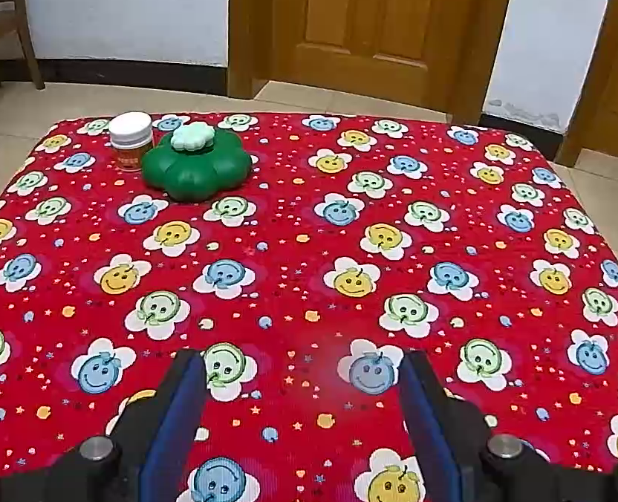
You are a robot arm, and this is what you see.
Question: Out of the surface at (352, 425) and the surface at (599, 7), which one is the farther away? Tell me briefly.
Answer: The surface at (599, 7).

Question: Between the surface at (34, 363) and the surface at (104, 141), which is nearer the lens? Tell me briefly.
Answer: The surface at (34, 363), it seems.

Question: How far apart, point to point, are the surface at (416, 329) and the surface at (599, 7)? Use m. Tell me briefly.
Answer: Roughly 1.550 m.

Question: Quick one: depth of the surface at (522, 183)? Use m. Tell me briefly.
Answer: The surface at (522, 183) sits about 0.424 m away.

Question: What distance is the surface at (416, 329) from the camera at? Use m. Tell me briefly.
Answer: Maybe 0.279 m.

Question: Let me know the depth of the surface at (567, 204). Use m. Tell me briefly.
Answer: That's 0.402 m.

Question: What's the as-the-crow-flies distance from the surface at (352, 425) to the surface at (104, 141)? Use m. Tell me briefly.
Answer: About 0.368 m apart.

